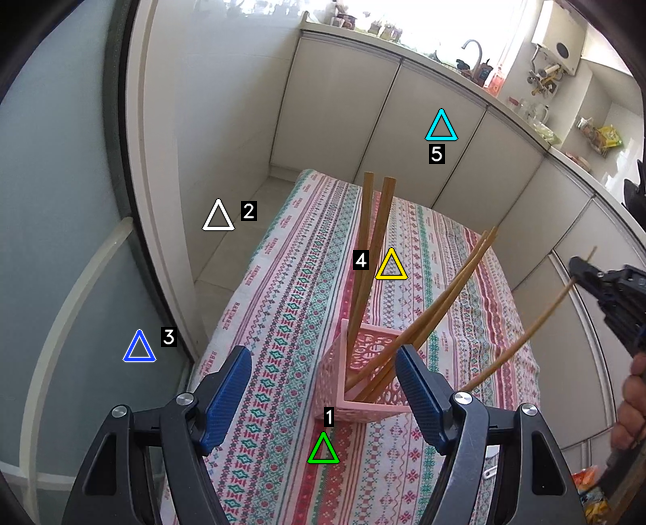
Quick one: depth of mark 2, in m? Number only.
0.704
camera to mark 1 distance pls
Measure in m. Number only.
0.229
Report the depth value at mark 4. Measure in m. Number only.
0.454
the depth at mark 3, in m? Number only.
0.266
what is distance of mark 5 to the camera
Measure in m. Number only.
0.795
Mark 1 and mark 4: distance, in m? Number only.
0.338
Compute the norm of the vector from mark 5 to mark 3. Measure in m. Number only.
1.177
